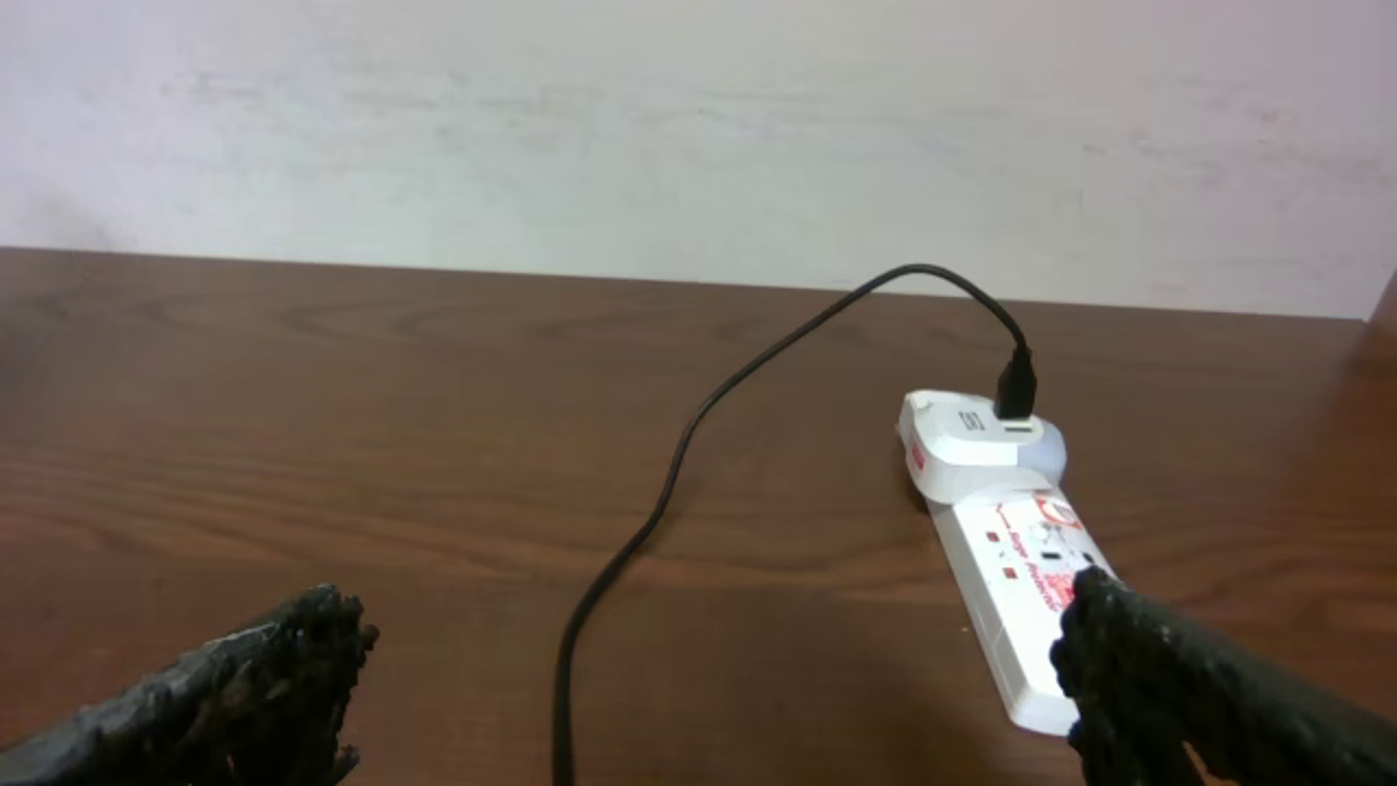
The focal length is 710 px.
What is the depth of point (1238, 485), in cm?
40.1
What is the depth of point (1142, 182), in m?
0.571
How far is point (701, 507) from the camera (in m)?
0.368
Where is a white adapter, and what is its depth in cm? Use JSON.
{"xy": [987, 461], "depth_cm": 33.2}
